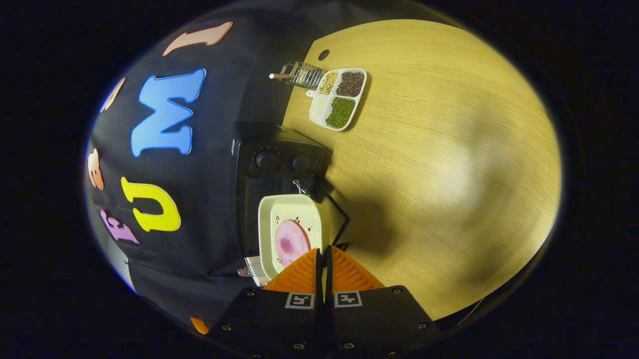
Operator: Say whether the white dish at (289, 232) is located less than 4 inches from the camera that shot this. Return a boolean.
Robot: false
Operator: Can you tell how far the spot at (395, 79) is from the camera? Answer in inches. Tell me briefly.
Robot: Estimated at 7.3 inches.
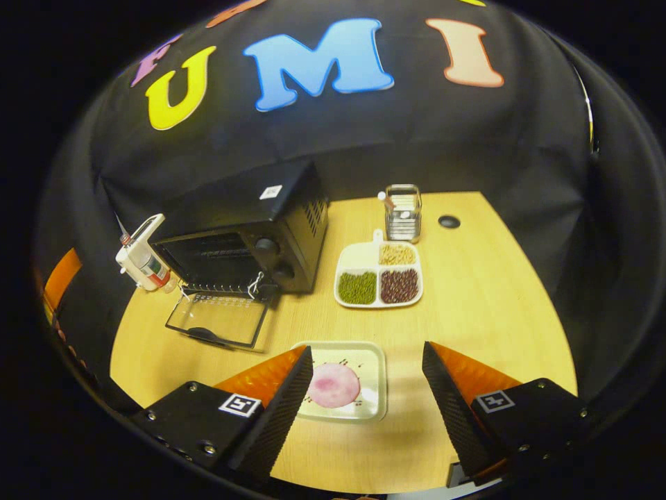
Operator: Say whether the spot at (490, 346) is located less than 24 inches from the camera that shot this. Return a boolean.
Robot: true
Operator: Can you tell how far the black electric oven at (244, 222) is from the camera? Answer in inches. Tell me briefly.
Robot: Estimated at 12.1 inches.
